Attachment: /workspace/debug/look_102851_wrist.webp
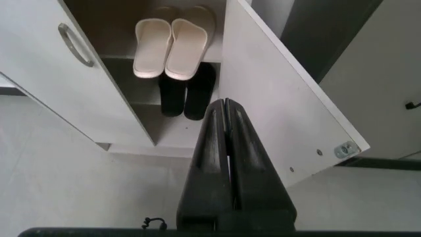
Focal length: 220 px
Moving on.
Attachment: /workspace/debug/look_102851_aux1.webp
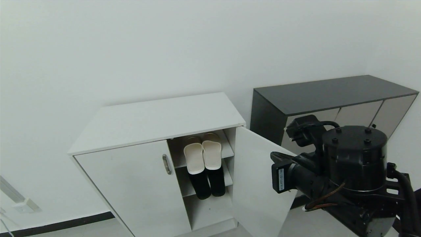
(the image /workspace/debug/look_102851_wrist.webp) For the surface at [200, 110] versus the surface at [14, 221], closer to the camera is the surface at [200, 110].
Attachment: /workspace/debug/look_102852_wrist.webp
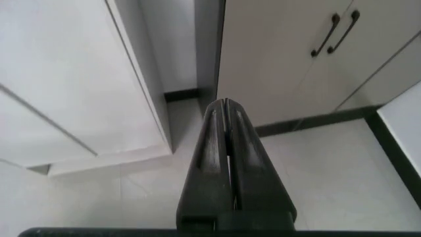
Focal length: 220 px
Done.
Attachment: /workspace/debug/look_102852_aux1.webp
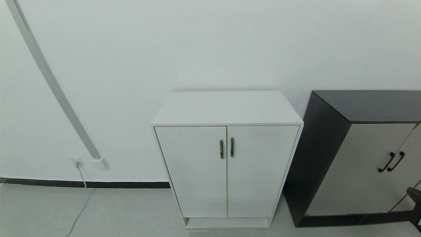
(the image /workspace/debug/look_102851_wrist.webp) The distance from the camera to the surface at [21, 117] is 45 in.
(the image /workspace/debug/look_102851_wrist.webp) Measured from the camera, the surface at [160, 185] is 39 in away.
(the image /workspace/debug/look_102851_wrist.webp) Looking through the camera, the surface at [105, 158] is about 41 in away.
